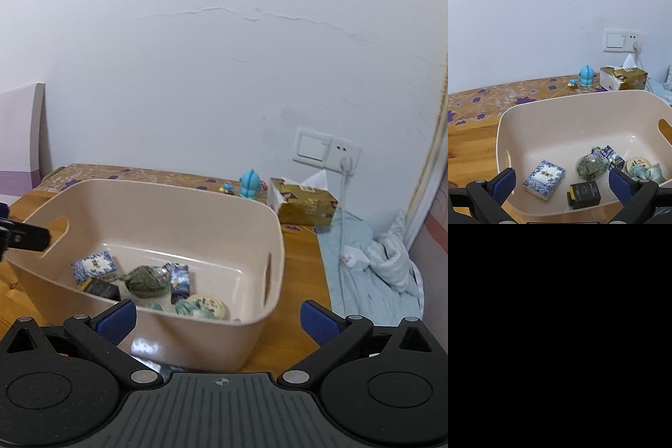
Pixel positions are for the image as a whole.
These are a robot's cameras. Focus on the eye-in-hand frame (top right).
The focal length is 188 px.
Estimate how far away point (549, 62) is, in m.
0.635
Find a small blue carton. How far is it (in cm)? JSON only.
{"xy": [611, 157], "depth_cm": 34.1}
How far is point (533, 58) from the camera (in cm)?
61.0
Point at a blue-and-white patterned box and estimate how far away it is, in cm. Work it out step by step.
Position in the image: (544, 179)
Edge pixels: (533, 170), (556, 187)
Size in pixels = sqrt((556 - 533)^2 + (187 - 170)^2) = 29 px
Real size: about 5.0 cm
Depth = focal length * real size / size in pixels = 188 * 5.0 / 29 = 32.4 cm
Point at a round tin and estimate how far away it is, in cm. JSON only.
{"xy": [637, 162], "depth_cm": 33.5}
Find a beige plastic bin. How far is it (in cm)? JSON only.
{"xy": [588, 105], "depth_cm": 35.0}
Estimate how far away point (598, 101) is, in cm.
35.0
